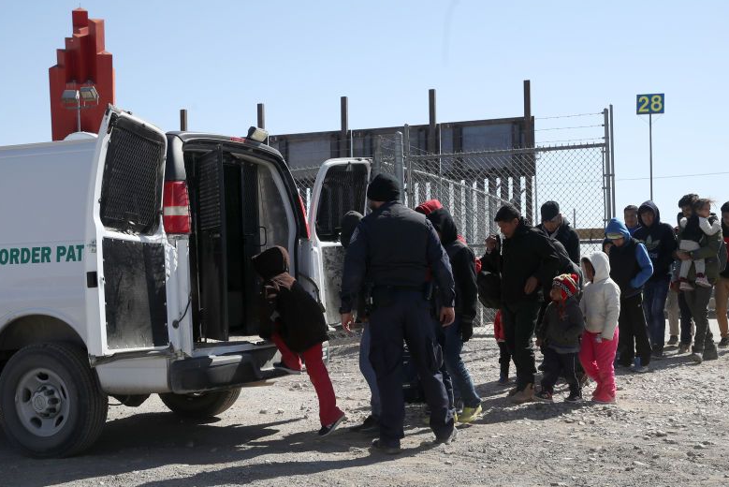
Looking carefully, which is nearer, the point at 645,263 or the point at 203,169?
the point at 203,169

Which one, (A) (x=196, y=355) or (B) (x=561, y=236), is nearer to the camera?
(A) (x=196, y=355)

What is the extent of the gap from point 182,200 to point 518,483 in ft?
9.17

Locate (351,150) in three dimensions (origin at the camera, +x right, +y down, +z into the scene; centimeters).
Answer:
(-26, -183, 1895)

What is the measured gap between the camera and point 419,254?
6509mm

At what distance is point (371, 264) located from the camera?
6555 millimetres

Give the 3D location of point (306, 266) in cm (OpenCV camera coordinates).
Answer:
(-47, 19, 777)

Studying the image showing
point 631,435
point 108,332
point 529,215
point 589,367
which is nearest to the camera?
point 108,332

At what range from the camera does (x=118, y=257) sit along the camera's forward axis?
587 cm

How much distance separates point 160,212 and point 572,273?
12.1ft

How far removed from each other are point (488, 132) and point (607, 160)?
35.0 feet

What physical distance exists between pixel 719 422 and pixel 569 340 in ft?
4.30

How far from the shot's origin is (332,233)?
856 centimetres

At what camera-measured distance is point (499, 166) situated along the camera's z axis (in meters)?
14.1

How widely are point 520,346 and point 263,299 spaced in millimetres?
2522

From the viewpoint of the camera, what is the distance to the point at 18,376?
6.39 m

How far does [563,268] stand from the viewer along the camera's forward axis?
26.9 ft

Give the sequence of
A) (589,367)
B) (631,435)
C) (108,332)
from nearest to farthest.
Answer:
(108,332) → (631,435) → (589,367)

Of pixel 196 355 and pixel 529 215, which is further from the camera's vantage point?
pixel 529 215

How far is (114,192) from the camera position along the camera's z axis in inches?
237

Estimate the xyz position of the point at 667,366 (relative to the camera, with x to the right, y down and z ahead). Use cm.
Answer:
(324, 132, 1042)

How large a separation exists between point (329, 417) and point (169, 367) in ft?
4.61

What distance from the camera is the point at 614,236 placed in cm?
964
